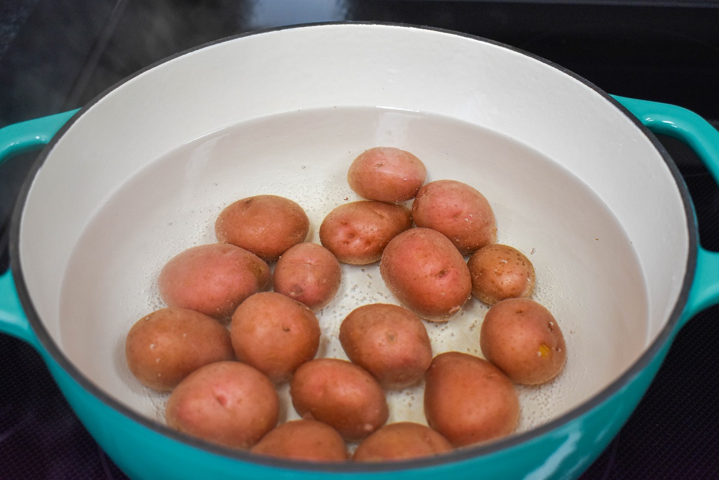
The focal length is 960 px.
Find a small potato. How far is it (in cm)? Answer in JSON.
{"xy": [225, 404], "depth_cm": 40.5}
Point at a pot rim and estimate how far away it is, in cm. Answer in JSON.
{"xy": [356, 469], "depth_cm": 33.4}
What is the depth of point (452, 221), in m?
0.50
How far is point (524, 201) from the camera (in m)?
0.55
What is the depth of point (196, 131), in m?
0.56
